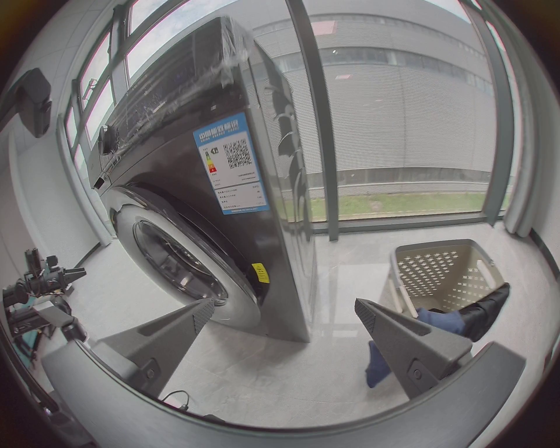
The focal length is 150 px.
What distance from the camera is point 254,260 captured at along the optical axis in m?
0.241

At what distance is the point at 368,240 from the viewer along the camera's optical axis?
35.50 inches

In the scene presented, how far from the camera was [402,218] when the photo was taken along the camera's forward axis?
2.997ft

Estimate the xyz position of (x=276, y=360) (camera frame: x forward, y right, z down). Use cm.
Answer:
(46.6, -1.6, 53.1)

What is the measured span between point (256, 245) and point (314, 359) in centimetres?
55.1

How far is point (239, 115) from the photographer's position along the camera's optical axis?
125 mm

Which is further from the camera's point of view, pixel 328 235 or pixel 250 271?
pixel 328 235

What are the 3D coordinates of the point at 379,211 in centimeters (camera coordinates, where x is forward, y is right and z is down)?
(95.7, 70.1, -8.7)

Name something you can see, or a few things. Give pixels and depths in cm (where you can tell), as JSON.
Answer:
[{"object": "blue-edged label", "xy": [232, 163], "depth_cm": 15.4}, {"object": "laundry basket", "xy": [444, 268]}]

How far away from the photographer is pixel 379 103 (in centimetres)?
59.9

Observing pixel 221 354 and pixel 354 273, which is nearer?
pixel 221 354

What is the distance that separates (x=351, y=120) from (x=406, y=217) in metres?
0.772

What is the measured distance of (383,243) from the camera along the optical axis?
84.7 centimetres

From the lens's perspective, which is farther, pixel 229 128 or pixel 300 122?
pixel 300 122

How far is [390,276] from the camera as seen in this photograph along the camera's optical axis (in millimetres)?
363

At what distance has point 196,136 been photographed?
5.56 inches

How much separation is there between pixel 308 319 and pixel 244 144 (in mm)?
472

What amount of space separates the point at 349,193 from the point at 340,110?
511 mm
